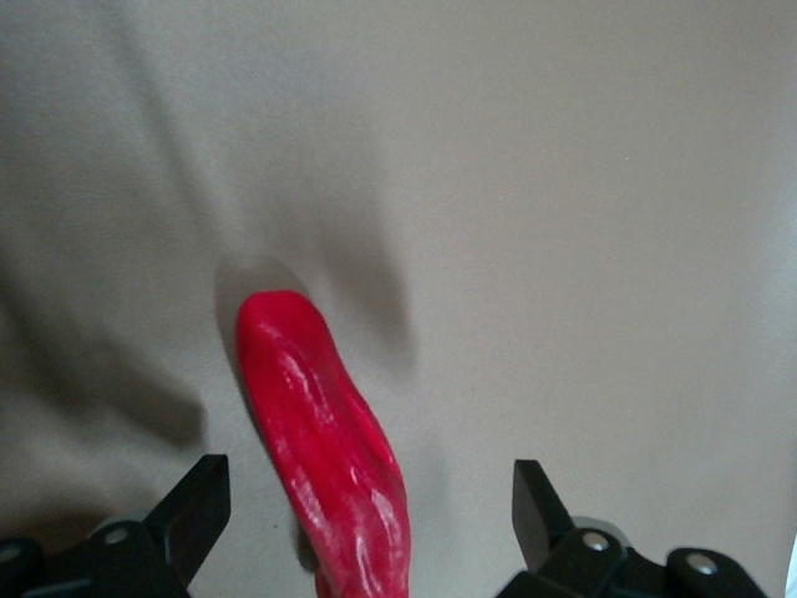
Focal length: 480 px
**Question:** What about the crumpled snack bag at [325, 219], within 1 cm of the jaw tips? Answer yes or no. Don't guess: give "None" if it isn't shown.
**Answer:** None

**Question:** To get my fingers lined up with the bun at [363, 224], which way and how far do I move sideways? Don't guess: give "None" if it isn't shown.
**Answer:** None

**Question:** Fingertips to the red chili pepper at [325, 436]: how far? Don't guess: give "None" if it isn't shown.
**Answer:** 3.5 cm

